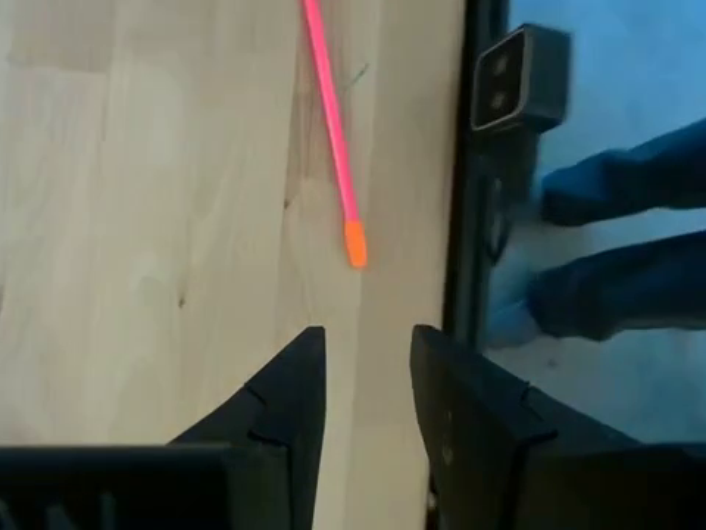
In the approach direction, what's the distance between the fingertips and the pink pencil at pixel column 355, row 240? In cm, please. Tell me briefly. -> Around 16.0 cm forward.
